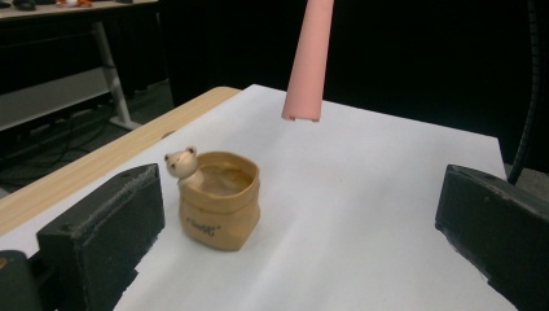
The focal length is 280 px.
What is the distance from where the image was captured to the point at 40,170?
141.4cm

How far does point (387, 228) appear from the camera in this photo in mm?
318

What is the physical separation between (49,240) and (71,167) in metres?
0.458

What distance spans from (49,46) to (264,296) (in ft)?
5.623

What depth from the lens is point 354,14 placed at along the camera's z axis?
85.9 centimetres

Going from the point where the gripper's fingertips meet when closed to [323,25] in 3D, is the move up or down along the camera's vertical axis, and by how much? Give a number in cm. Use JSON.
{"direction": "up", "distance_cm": 9.9}

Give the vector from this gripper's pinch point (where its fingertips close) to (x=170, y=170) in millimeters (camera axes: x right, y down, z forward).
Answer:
(-101, 7, 134)

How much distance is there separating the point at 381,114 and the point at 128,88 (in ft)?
6.625

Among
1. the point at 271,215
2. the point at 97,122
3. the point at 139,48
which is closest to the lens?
the point at 271,215

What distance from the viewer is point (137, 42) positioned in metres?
1.981

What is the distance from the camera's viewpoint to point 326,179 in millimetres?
389

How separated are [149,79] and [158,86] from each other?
158mm

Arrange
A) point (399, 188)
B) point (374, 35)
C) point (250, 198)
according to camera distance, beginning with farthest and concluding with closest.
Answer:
point (374, 35)
point (399, 188)
point (250, 198)

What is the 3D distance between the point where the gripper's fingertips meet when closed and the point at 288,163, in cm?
30.4

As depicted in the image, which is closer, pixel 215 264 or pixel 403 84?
pixel 215 264

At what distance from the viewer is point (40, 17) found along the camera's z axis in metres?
0.884

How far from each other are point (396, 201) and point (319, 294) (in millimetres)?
170

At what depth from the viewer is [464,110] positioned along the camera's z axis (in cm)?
86.9

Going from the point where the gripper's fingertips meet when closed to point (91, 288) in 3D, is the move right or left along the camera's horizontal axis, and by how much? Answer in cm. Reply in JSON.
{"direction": "left", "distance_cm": 4.6}

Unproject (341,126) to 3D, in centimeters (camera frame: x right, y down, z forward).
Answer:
(12.5, -5.2, 51.6)

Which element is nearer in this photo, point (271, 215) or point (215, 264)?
point (215, 264)

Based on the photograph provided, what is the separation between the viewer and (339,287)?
0.257m

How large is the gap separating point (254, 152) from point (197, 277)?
219 millimetres

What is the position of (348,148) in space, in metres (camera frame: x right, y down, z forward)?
(0.123, -0.010, 0.456)

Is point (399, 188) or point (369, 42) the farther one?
point (369, 42)

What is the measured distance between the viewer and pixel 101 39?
60.07 inches

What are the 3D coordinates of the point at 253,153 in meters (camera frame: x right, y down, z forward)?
(-0.031, -0.002, 0.438)
